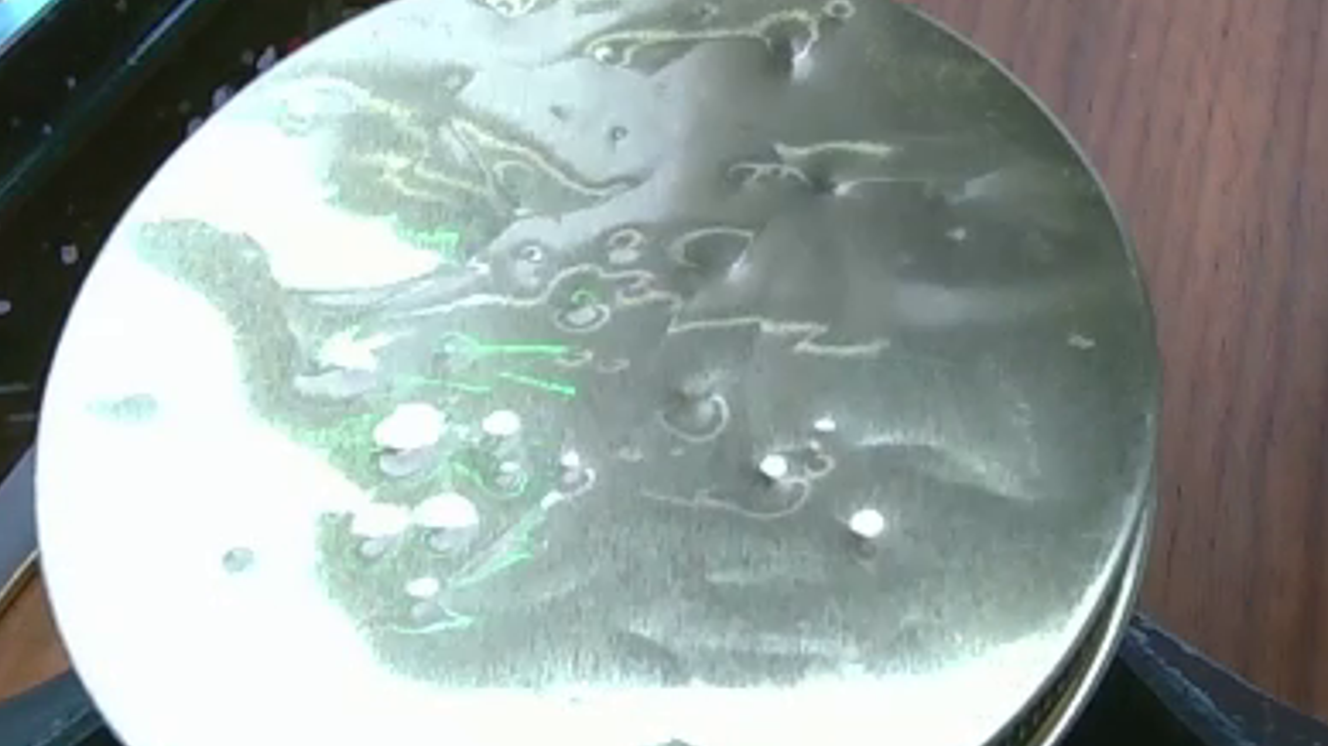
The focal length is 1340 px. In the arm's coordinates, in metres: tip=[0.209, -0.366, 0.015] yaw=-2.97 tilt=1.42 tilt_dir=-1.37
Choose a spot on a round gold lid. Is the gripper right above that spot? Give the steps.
Round gold lid: at (600, 419)
Spot straight below the gripper: (674, 617)
Error right in the image ~ 0.006 m, after correcting for the viewing angle (in raw pixels, the point is left of the landing spot)
Error up in the image ~ -0.011 m, after correcting for the viewing angle (in raw pixels, the point is above the landing spot)
Image right, in the arm's axes = (cos(yaw), sin(yaw)) = (cos(-2.97), sin(-2.97)) = (-0.985, -0.171)
Image up, in the arm's axes = (-sin(yaw), cos(yaw)) = (0.171, -0.985)
Move = error right * image right + error up * image up = 0.006 * (-0.985, -0.171) + (-0.011) * (0.171, -0.985) = (-0.008, 0.010) m
New position = tip + move = (0.209, -0.366) + (-0.008, 0.010) = (0.201, -0.356) m
Distance to move = sqrt((-0.008)**2 + 0.010**2) = 0.013 m
Lined up (within 0.02 m)? 0.013 < 0.02, so yes
